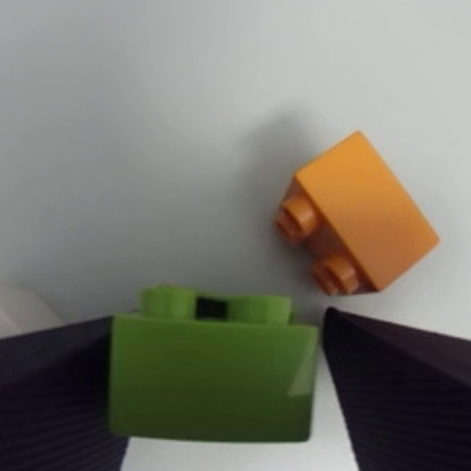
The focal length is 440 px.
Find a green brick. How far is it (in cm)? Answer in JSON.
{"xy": [216, 380], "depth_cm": 6.9}
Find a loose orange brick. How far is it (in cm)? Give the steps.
Pixel: (359, 221)
Opposite edges: (306, 163), (395, 281)
Apparent size = √((395 − 306)² + (281 − 163)²) = 148 px
Real size ≈ 3.1 cm
Depth = focal length × real size ÷ apparent size = 440 × 3.1 ÷ 148 = 9.2 cm
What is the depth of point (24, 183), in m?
0.122
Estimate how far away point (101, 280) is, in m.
0.117
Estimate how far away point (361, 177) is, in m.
0.093
